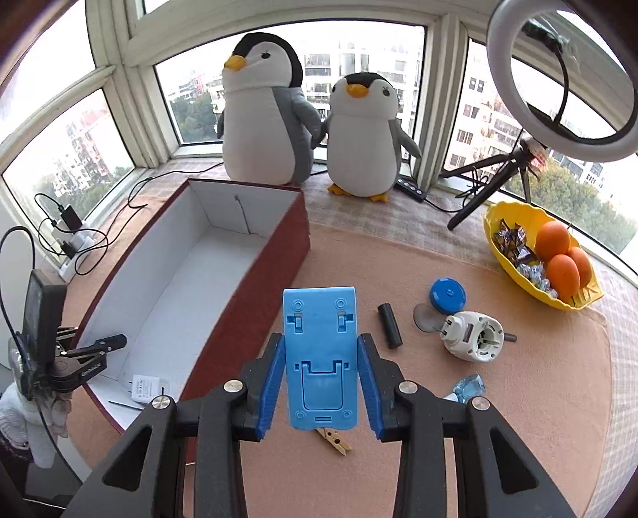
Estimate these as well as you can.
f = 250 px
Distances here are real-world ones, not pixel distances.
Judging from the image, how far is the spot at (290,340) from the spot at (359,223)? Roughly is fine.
Around 30 centimetres
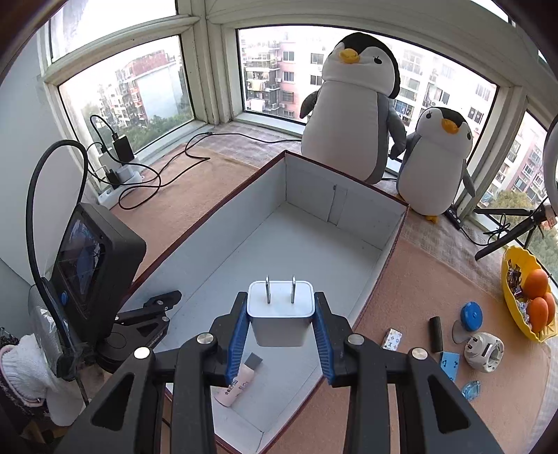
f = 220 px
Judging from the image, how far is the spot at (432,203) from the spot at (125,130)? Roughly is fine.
Around 73 centimetres
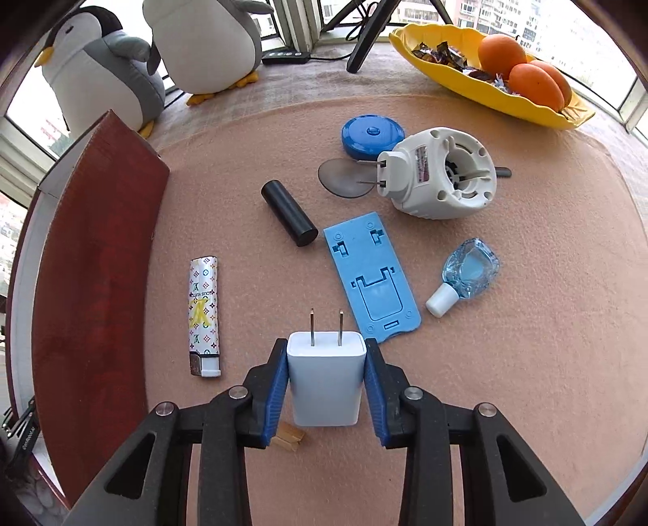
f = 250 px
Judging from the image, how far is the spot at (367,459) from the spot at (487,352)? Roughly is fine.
Around 10 centimetres
